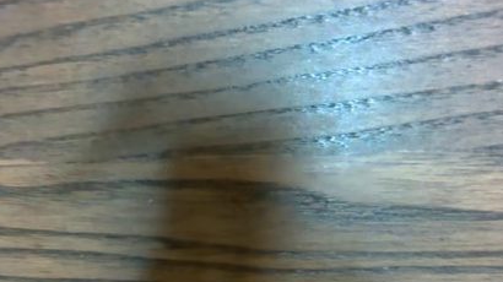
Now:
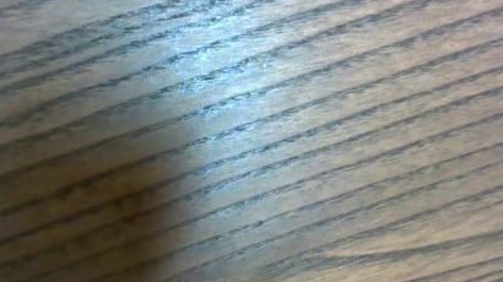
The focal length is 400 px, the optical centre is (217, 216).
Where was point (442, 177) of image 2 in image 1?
out of view
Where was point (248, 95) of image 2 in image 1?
out of view
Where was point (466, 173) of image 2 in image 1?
out of view
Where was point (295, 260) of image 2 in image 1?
out of view
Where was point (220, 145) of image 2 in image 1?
out of view
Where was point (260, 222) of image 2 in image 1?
[494, 85]
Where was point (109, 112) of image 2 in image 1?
out of view
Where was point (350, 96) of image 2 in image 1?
out of view
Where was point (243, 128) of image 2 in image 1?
out of view
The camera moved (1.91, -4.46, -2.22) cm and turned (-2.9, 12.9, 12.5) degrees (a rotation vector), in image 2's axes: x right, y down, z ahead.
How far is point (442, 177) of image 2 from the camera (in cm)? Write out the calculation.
Same point in image 1: out of view, so can't triangulate
Estimated depth ≈ 12.4 cm
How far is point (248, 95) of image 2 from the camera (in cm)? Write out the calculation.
Same point in image 1: out of view, so can't triangulate
Estimated depth ≈ 10.8 cm
